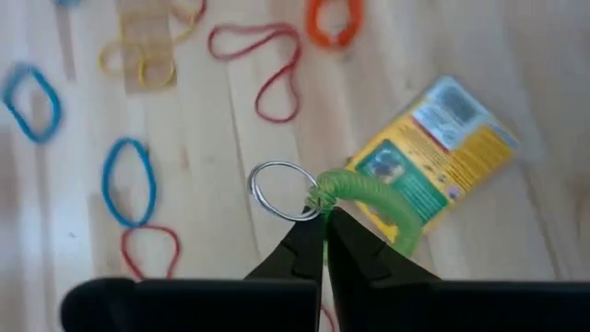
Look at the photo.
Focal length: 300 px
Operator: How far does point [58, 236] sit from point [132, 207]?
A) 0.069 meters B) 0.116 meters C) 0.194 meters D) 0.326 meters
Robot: A
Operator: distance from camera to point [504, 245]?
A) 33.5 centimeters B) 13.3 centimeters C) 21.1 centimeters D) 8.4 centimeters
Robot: C
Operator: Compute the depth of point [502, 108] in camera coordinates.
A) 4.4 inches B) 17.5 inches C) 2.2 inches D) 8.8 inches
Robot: D
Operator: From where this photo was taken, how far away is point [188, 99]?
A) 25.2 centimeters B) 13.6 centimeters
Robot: A
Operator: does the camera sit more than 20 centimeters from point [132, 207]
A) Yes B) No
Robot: A
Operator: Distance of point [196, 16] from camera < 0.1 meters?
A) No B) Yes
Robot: A
